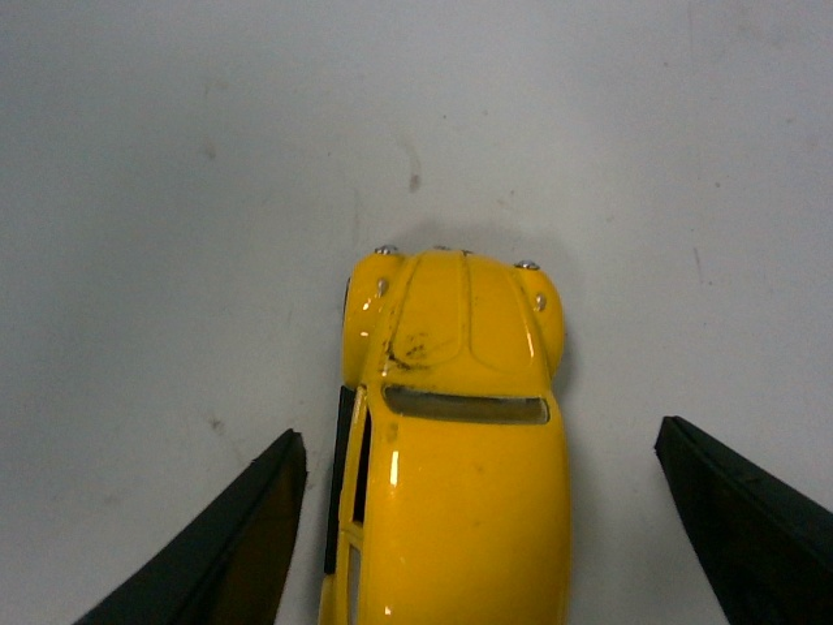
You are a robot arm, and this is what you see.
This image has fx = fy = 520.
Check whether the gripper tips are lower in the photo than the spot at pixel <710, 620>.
no
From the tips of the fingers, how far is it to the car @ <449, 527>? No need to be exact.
about 1 in
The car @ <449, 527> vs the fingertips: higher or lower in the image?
lower
